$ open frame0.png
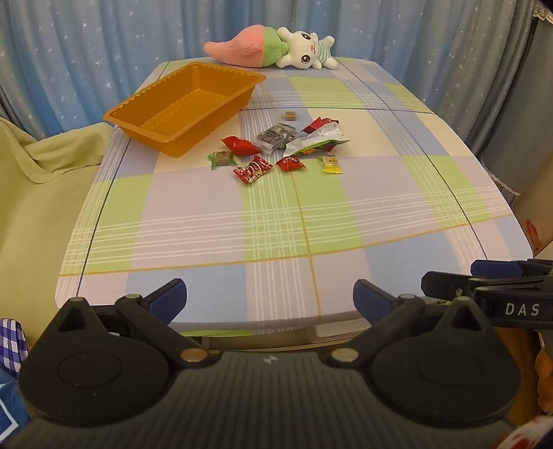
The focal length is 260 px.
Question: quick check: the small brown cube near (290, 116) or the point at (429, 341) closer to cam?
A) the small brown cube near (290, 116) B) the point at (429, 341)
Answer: B

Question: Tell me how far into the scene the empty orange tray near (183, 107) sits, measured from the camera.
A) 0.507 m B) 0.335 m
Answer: A

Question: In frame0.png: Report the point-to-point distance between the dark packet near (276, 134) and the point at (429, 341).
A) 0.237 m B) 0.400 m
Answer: B

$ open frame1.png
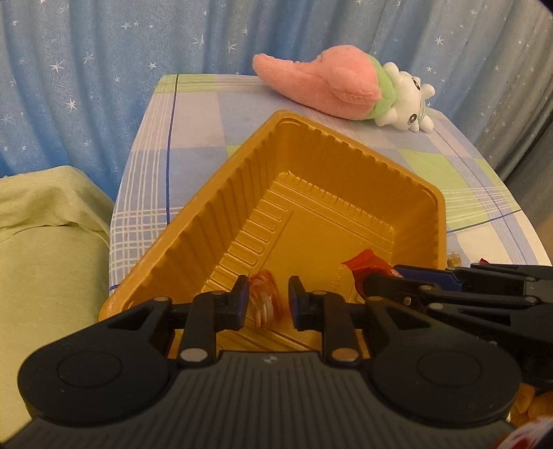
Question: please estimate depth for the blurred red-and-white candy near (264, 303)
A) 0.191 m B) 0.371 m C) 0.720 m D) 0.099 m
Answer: A

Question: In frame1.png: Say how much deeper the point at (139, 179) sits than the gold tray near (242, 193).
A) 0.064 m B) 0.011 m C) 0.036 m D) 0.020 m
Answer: C

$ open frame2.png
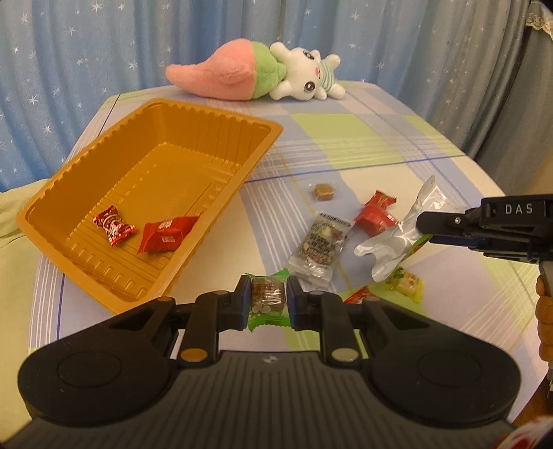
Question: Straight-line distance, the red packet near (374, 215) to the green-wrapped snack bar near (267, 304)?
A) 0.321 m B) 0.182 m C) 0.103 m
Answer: B

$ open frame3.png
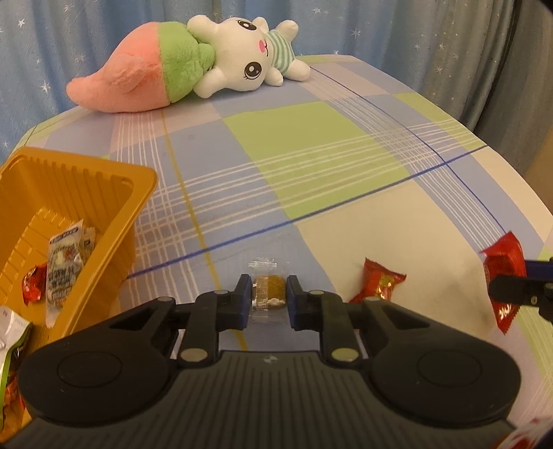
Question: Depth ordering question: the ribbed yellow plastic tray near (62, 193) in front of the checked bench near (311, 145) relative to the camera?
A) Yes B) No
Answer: A

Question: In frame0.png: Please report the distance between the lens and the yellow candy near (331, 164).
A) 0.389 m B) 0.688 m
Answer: A

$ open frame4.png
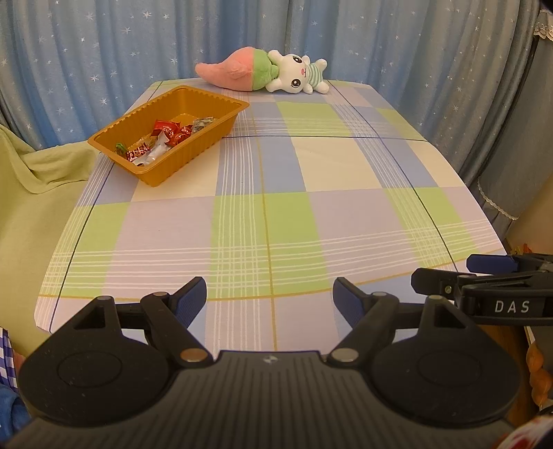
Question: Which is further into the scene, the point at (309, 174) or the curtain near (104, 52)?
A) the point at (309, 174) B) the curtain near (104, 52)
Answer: B

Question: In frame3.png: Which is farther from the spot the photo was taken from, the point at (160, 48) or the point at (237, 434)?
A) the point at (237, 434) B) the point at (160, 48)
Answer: B

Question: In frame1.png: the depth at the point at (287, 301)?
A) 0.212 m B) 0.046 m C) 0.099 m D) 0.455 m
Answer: A

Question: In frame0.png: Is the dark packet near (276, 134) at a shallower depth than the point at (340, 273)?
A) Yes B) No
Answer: B

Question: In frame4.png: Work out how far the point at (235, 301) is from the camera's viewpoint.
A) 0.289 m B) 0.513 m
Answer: A

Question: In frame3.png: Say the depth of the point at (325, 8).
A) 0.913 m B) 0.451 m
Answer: B

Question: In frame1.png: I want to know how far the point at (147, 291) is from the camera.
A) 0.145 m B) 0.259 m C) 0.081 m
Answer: A

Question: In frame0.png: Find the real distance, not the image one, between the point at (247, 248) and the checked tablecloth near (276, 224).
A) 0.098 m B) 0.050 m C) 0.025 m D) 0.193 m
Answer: B

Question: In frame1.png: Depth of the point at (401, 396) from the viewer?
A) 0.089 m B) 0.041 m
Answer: B

